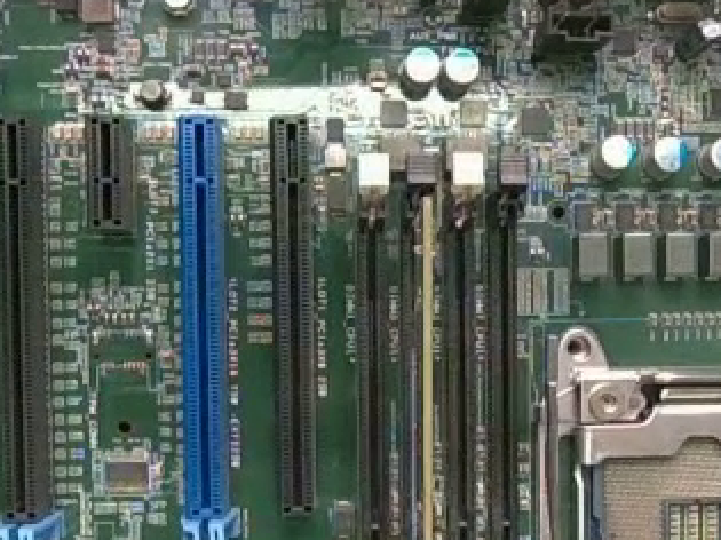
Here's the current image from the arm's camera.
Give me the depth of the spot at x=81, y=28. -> 8.5 inches
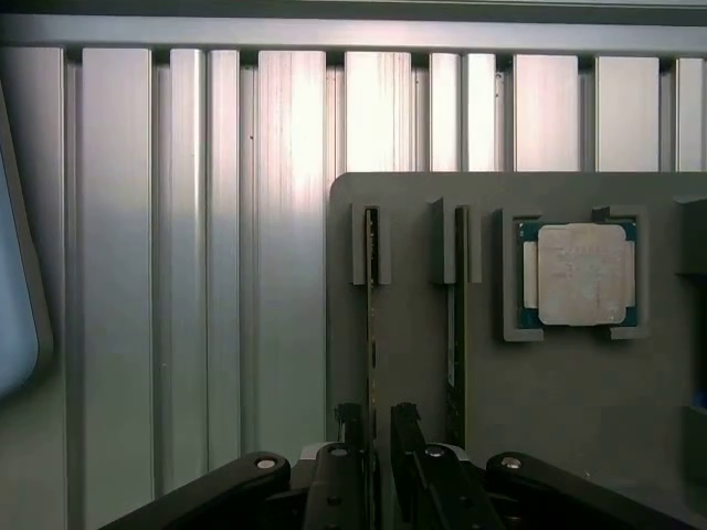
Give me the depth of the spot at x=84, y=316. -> 7.7 inches
